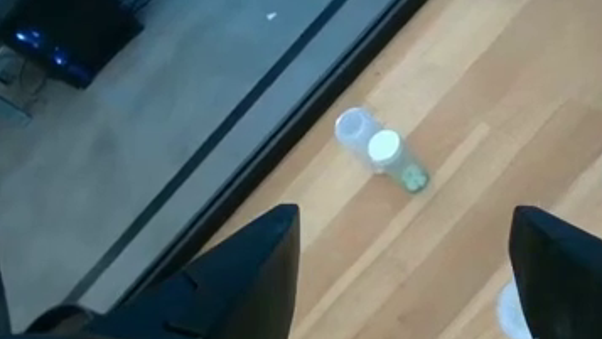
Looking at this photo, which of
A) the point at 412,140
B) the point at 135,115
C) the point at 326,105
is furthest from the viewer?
the point at 135,115

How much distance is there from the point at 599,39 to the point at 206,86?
2021 millimetres

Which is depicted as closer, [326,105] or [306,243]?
[306,243]

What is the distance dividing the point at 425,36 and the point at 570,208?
0.254 meters

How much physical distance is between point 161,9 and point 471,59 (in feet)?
8.772

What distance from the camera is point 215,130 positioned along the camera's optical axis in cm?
213.5

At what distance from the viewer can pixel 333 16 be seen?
2042 millimetres

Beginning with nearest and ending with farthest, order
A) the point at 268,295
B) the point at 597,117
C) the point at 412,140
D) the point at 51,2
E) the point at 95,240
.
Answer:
the point at 268,295 < the point at 597,117 < the point at 412,140 < the point at 95,240 < the point at 51,2

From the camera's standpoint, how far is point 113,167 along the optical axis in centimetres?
242.1

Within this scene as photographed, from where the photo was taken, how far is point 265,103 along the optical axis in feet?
6.656

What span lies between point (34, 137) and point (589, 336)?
3222 millimetres

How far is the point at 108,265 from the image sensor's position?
2.111m

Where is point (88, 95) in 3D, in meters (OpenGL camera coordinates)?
(-1.074, 0.382, -2.878)

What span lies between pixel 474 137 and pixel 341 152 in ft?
0.423

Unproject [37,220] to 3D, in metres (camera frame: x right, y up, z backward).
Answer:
(-1.155, -0.220, -2.544)

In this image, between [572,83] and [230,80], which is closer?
[572,83]

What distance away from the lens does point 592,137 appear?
376 millimetres

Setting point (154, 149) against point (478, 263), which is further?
point (154, 149)

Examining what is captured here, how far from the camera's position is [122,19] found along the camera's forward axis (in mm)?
2895

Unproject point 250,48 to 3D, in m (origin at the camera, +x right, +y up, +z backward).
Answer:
(-0.204, 0.502, -2.260)

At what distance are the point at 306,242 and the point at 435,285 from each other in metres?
0.130

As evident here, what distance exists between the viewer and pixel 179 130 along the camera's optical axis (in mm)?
2279

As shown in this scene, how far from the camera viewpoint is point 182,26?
8.772ft
